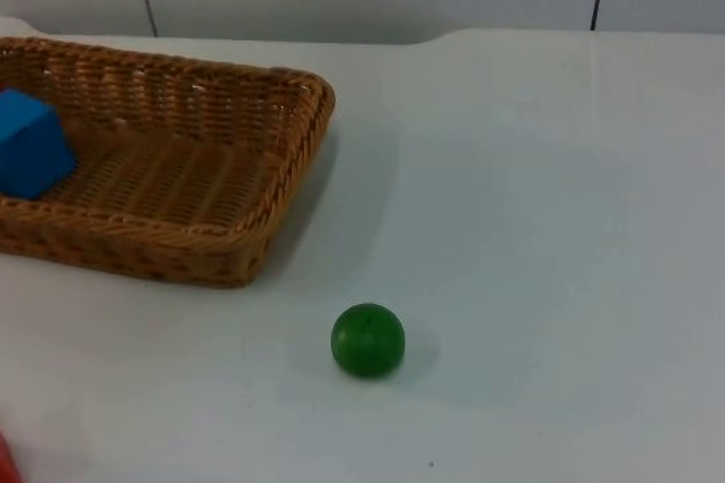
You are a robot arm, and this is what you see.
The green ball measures 4.2 cm across.
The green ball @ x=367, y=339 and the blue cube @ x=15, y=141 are 28.4 cm apart.
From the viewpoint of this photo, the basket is 50.4 cm away.
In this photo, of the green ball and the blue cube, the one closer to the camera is the green ball.
